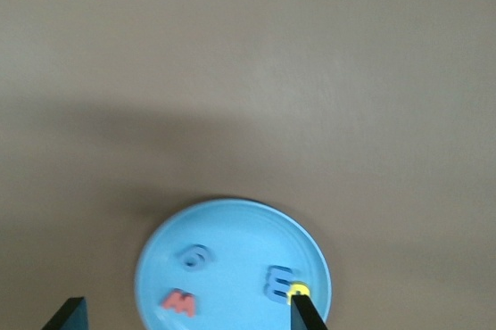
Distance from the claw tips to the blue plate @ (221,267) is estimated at 20.8 centimetres.
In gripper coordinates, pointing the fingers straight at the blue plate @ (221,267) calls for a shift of 2.2 centimetres right and 6.2 centimetres down.
